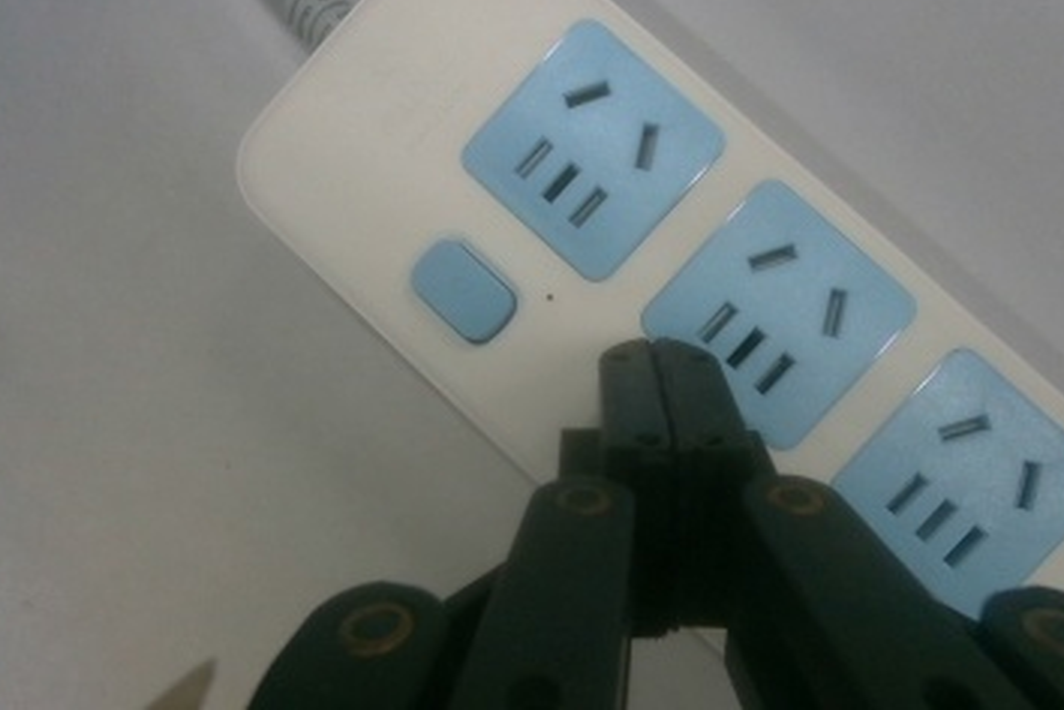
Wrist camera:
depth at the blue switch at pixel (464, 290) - 11.3 centimetres
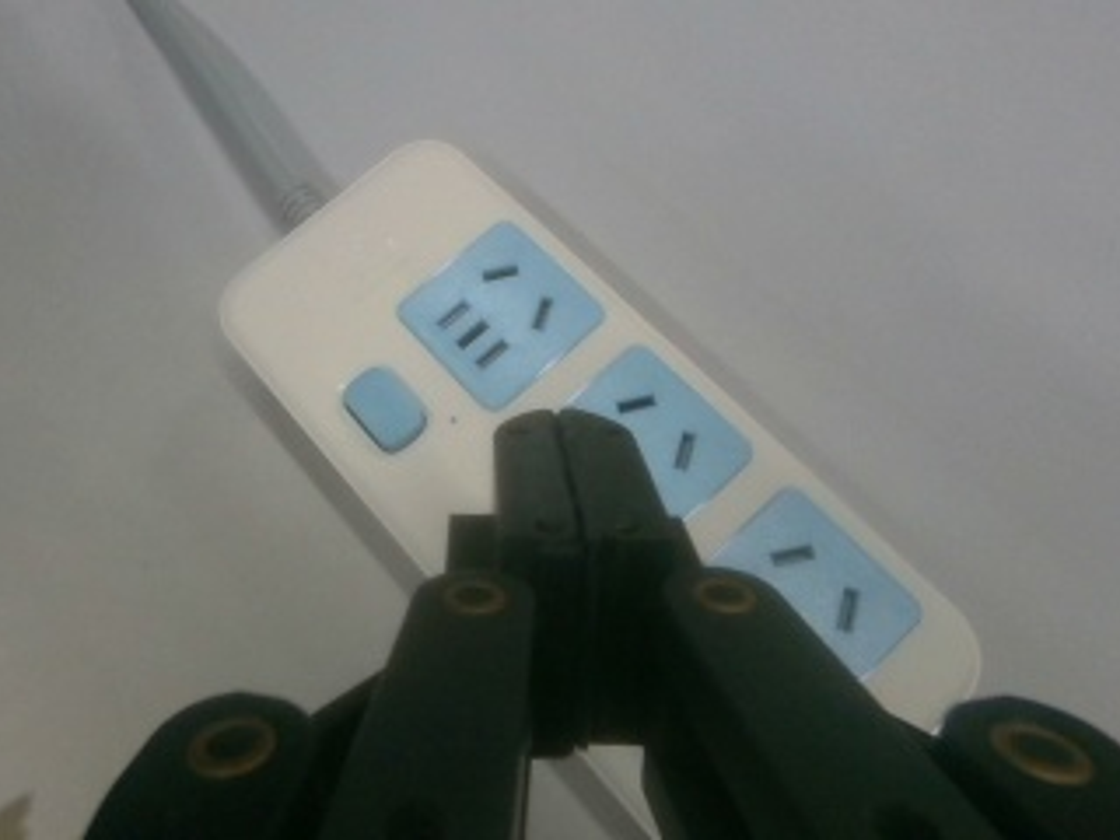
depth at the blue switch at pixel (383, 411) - 16.1 centimetres
